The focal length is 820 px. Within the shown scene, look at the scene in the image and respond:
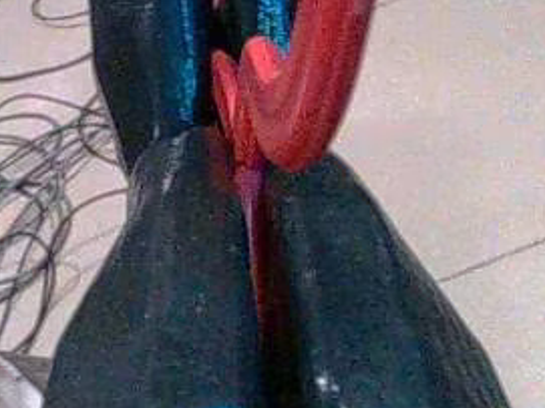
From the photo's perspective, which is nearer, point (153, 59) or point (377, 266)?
point (377, 266)

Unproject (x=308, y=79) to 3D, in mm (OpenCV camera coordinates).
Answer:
(3, -9, 62)

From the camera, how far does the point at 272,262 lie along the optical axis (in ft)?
0.244

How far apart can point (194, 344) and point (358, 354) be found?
0.47 inches

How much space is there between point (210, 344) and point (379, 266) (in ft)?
0.052

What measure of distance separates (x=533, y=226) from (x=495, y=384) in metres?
1.134

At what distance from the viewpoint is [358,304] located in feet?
0.218

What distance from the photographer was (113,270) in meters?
0.071

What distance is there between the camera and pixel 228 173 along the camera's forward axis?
0.262 feet

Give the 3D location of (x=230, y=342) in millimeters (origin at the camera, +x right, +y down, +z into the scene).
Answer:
(-3, 10, 63)

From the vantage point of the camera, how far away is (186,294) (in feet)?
0.214

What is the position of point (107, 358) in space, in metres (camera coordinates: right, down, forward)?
(-0.013, 0.012, 0.063)

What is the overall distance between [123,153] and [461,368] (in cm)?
6.9

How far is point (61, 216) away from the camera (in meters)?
1.336

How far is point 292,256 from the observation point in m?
0.070

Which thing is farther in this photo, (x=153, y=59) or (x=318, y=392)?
(x=153, y=59)

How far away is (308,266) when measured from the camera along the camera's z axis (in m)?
0.069

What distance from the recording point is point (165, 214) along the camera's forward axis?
72 mm
